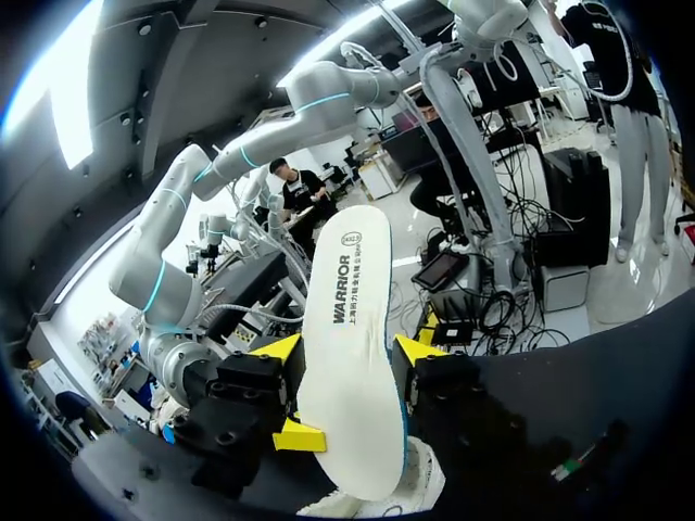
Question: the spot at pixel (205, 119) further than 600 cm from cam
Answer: no

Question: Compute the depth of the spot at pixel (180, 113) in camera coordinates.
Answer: 245.5 cm

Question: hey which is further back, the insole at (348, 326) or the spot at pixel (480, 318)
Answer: the spot at pixel (480, 318)

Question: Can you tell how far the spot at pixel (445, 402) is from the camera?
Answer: 6.0 cm

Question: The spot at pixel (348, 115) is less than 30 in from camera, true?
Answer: yes

